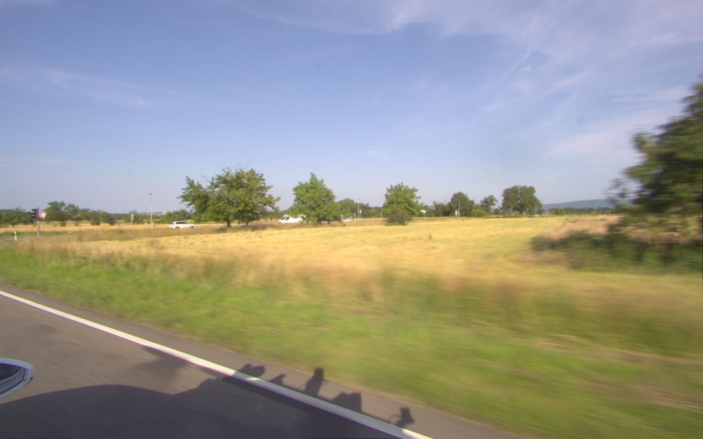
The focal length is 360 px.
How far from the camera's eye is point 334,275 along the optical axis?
7004 millimetres

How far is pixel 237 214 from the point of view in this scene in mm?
39745

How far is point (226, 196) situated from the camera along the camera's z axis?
38.2 metres

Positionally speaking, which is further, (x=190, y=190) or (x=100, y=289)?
(x=190, y=190)

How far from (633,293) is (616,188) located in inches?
213

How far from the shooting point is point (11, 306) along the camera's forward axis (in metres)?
6.71

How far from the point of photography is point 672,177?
30.6ft

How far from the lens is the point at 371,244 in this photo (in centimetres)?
1719

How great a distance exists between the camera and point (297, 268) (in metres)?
7.41

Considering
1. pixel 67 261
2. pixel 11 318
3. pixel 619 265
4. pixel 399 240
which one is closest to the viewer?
pixel 11 318

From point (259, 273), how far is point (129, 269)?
16.0 feet

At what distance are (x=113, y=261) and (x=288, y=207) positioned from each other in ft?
139

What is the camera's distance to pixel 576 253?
1035cm

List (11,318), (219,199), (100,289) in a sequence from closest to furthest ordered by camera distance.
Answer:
(11,318)
(100,289)
(219,199)

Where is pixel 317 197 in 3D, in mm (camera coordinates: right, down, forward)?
(-4813, -3900, 50667)

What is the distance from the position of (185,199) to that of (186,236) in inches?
508

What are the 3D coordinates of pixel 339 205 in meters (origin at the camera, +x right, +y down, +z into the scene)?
(-1.77, -2.90, 52.57)

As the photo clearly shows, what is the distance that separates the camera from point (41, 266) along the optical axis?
12.2 meters

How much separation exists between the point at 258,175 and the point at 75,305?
1553 inches

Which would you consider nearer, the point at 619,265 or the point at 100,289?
the point at 100,289

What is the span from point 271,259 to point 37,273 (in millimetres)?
7721

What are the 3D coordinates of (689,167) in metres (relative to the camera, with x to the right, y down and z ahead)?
(7.74, -1.30, 8.24)

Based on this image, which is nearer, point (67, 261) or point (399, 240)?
point (67, 261)
